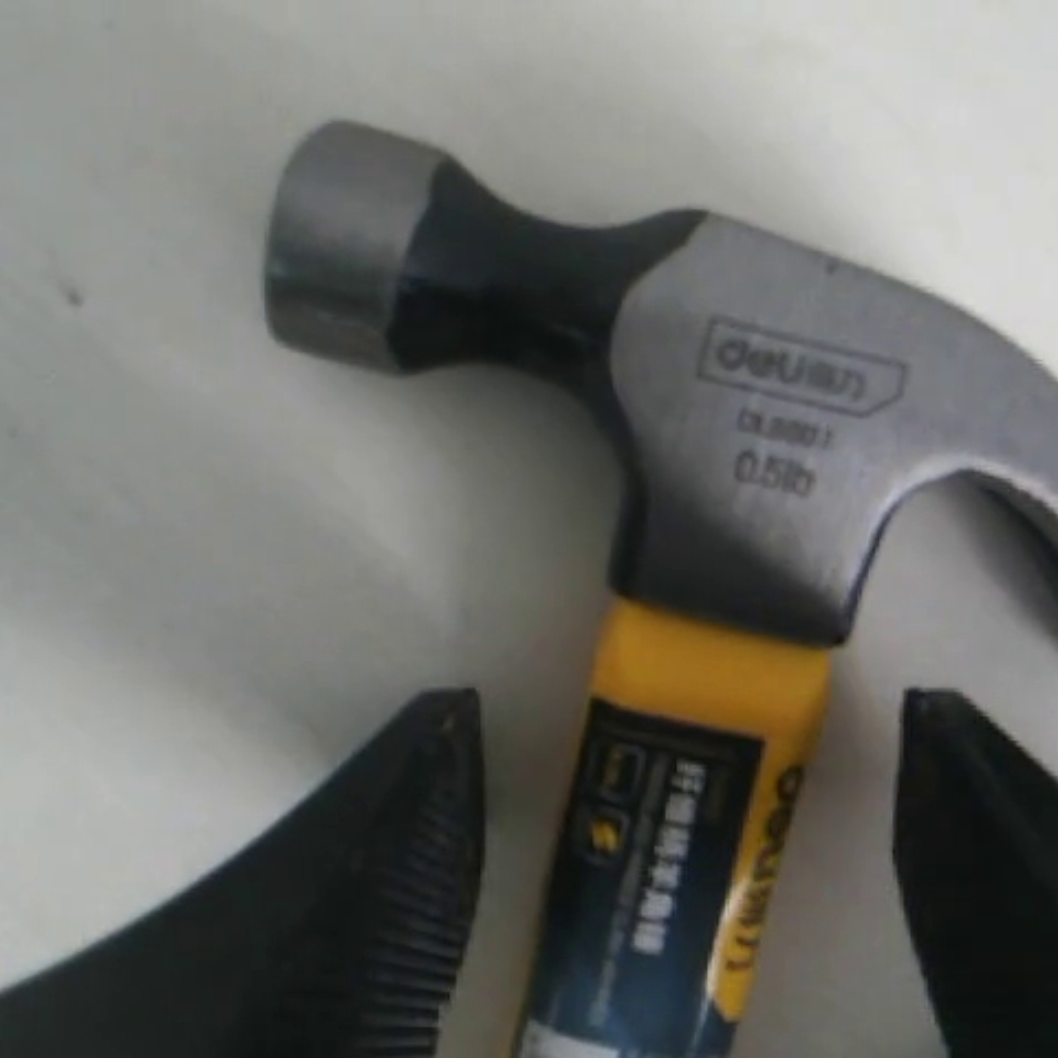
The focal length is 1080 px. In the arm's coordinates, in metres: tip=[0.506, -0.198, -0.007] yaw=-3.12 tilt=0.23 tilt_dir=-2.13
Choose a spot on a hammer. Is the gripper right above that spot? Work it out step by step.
Hammer: pixel (735, 472)
Going straight down, the gripper lands at: (700, 769)
Offset right in the picture ≈ 0.002 m
Offset up in the picture ≈ 0.034 m
Picture right, in the arm's axes = (cos(yaw), sin(yaw)) = (cos(-3.12), sin(-3.12)) = (-1.000, -0.022)
Picture up, in the arm's axes = (-sin(yaw), cos(yaw)) = (0.022, -1.000)
Move = offset right * picture right + offset up * picture up = 0.002 * (-1.000, -0.022) + 0.034 * (0.022, -1.000) = (-0.001, -0.034) m
Target = tip + move = (0.506, -0.198) + (-0.001, -0.034) = (0.505, -0.232) m
Distance to move = sqrt((-0.001)^2 + (-0.034)^2) = 0.034 m
Lined up (within 0.02 m)? 0.034 >= 0.02, so no
